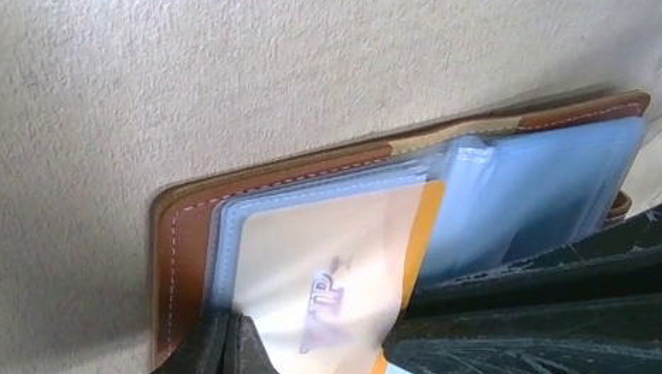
**Question:** What is the distance between the camera and the spot at (277,183)? I need it in mm. Tell me briefly.
**Answer:** 129mm, roughly.

**Question:** Depth of the spot at (68,265) from the viewer? I need it in mm. Tell me briefly.
**Answer:** About 112mm from the camera.

**Question:** Of the spot at (91,37) and the spot at (43,282), which has the smaller depth? Answer in a sentence.
**Answer:** The spot at (91,37) is closer.

**Question:** Which has the lower depth value, the spot at (452,167) or the spot at (231,193)? Answer in a sentence.
**Answer:** The closer one is the spot at (231,193).

